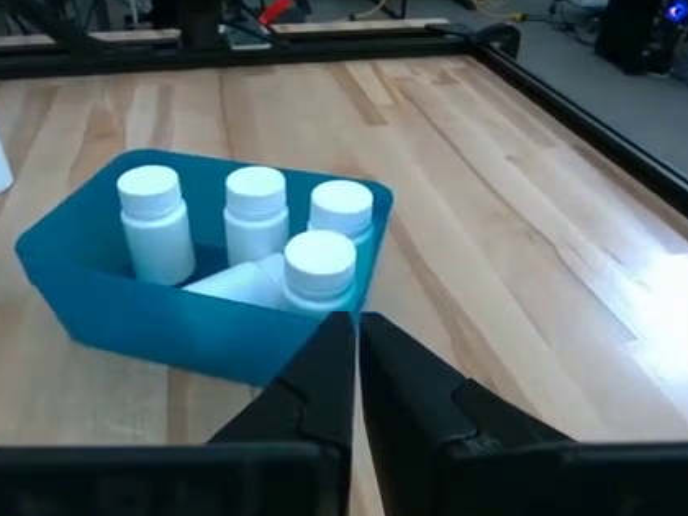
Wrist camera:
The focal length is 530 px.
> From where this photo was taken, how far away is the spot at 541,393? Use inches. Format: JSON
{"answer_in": 11.7}
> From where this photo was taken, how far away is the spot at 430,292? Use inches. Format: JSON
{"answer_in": 14.0}
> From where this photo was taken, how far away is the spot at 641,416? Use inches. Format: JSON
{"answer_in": 11.4}
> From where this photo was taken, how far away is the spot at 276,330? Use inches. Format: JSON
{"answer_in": 9.8}
